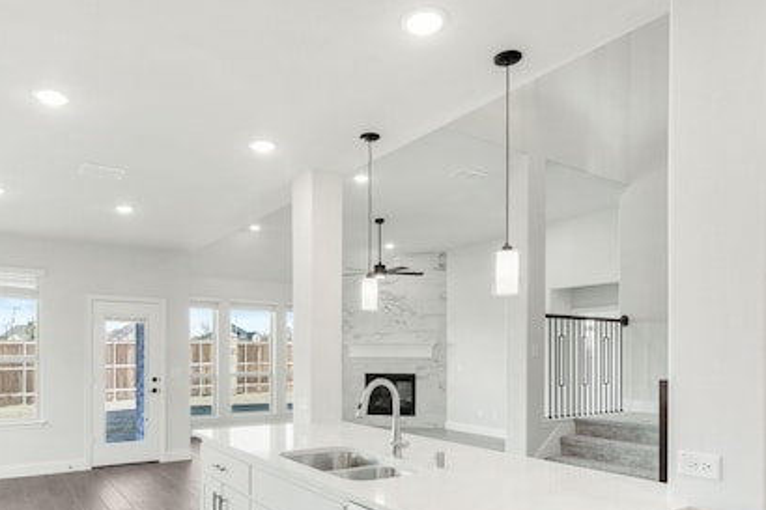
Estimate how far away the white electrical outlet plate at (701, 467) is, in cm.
185.0
